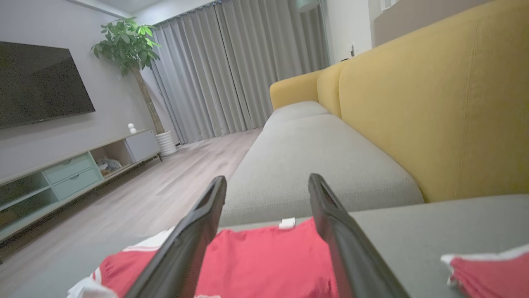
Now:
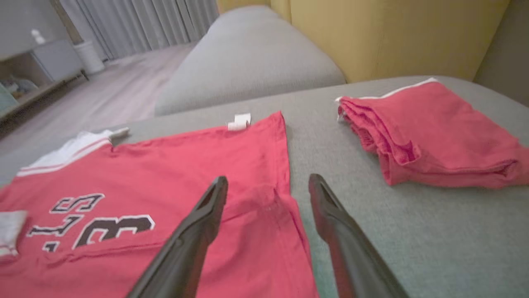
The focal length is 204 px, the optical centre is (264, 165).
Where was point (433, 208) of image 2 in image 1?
out of view
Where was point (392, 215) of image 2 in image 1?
out of view
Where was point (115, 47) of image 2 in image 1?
[187, 135]
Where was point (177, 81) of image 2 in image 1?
[239, 183]
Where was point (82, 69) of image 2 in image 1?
[158, 152]
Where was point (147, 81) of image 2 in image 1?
[209, 164]
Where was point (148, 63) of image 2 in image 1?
[211, 147]
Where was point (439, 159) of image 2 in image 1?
out of view
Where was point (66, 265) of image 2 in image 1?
out of view
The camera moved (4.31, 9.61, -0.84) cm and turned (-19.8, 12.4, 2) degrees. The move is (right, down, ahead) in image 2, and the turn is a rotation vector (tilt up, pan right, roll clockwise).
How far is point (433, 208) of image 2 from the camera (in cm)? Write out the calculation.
Match in image 1: out of view, so can't triangulate
Depth by eye ≈ 16.7 cm
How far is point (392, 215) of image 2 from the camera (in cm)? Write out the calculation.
Match in image 1: out of view, so can't triangulate
Depth by eye ≈ 16.9 cm
